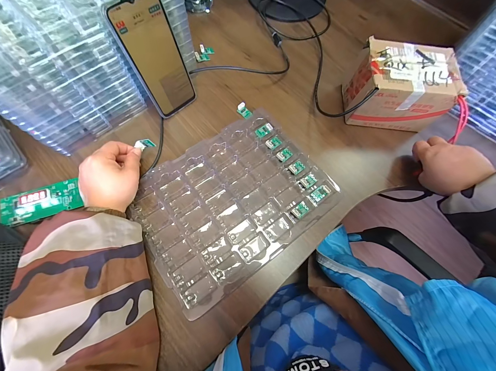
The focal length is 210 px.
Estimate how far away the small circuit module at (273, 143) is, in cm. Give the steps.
Endpoints: (267, 147), (279, 138)
True size ≈ 2.5 cm
Apparent size = √((279 - 267)² + (147 - 138)²) = 15 px
Distance = focal length × true size / apparent size = 210 × 2.5 / 15 = 35.0 cm
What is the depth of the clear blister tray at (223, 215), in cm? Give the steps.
Endpoints: (157, 270), (304, 153)
True size ≈ 29.0 cm
Apparent size = √((304 - 157)² + (270 - 153)²) = 188 px
Distance = focal length × true size / apparent size = 210 × 29.0 / 188 = 32.4 cm
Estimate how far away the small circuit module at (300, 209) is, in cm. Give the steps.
Endpoints: (292, 215), (306, 204)
True size ≈ 2.8 cm
Apparent size = √((306 - 292)² + (215 - 204)²) = 18 px
Distance = focal length × true size / apparent size = 210 × 2.8 / 18 = 32.7 cm
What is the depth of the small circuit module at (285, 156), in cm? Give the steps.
Endpoints: (278, 159), (290, 150)
True size ≈ 2.5 cm
Apparent size = √((290 - 278)² + (159 - 150)²) = 15 px
Distance = focal length × true size / apparent size = 210 × 2.5 / 15 = 35.0 cm
